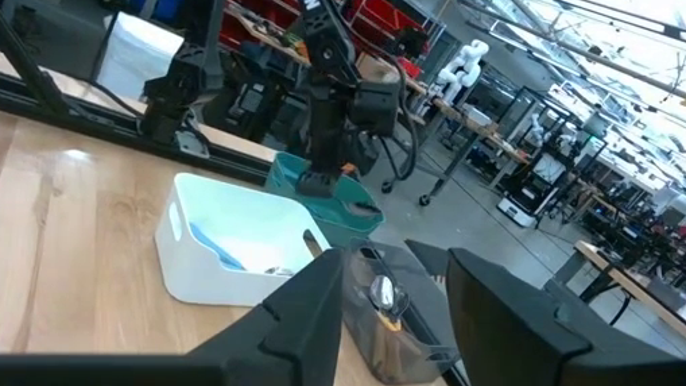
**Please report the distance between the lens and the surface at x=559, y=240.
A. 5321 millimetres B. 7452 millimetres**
A.

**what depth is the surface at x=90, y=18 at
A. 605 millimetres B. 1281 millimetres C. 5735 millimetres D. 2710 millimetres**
D.

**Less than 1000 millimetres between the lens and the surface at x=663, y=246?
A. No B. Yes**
A.

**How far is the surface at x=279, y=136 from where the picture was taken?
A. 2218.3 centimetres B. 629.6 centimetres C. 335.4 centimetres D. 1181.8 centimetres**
C.

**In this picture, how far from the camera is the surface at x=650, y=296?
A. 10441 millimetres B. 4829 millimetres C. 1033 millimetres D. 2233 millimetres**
D.

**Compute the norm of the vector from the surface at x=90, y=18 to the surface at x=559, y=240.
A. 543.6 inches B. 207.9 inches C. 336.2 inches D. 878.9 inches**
B.

